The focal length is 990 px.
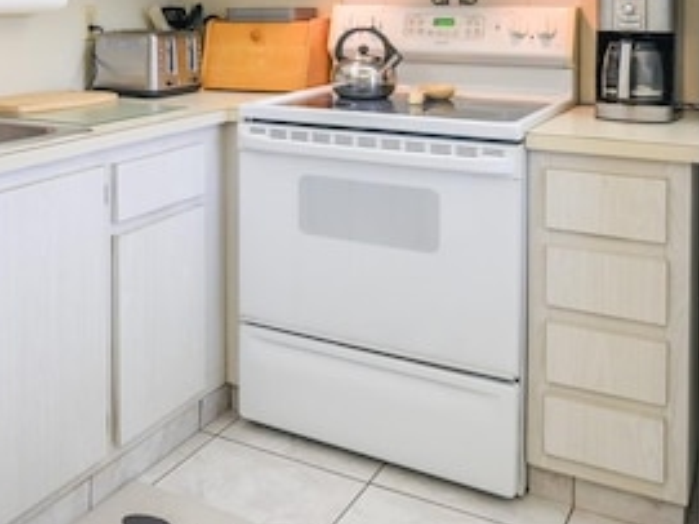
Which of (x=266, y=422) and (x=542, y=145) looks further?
(x=266, y=422)

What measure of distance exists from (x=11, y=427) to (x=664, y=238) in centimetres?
150

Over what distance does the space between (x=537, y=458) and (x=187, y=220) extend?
1092 millimetres

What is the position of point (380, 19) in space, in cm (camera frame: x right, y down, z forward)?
(10, -78, 314)

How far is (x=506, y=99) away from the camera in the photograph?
2955mm

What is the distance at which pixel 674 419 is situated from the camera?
2.42 m

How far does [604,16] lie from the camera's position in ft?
8.49

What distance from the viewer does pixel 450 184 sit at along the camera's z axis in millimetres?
2482

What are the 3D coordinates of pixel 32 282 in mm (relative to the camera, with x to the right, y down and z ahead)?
(-702, 47, 2129)

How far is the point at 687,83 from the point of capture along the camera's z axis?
2870mm

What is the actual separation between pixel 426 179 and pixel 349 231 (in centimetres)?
27

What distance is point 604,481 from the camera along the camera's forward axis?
254cm

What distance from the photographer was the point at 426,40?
3.07 meters

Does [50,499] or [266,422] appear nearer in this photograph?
[50,499]

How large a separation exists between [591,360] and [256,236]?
3.09ft

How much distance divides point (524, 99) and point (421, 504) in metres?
1.19

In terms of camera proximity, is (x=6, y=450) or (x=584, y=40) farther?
(x=584, y=40)

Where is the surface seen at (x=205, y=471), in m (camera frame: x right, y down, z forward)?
(-0.40, 0.56, 2.70)

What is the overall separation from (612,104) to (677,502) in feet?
3.20

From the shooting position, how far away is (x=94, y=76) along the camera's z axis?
10.1 feet

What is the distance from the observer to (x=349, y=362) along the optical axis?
273 centimetres
